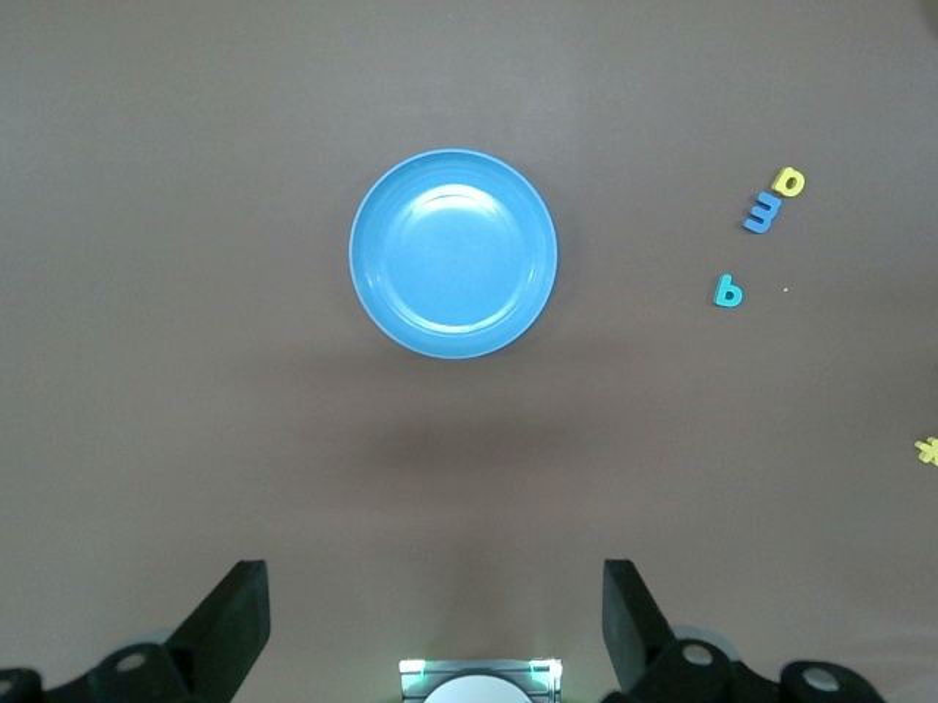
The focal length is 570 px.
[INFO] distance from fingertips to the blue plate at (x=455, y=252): 0.426 meters.
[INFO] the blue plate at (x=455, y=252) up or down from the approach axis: Up.
